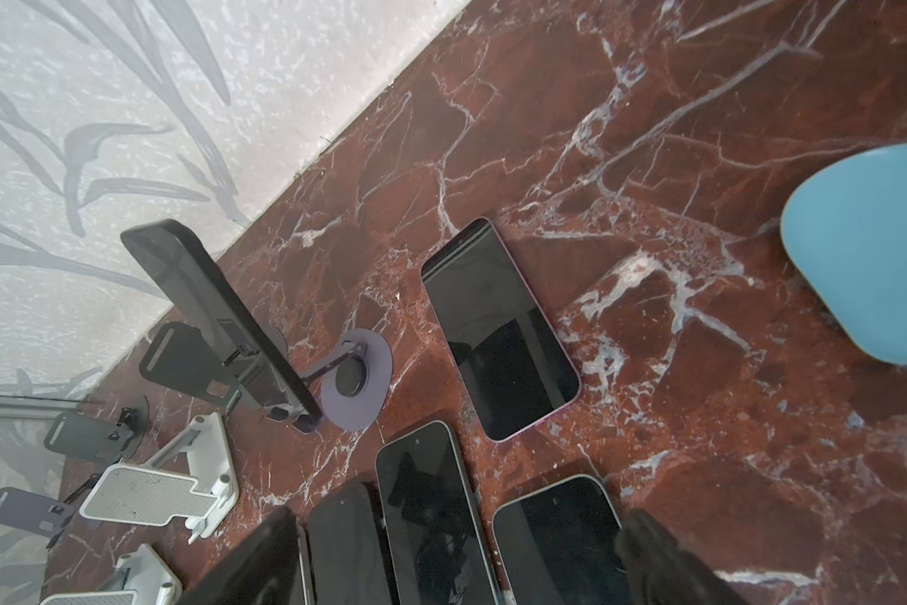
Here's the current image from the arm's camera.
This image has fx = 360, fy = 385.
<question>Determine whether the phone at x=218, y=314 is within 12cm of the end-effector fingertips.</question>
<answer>No</answer>
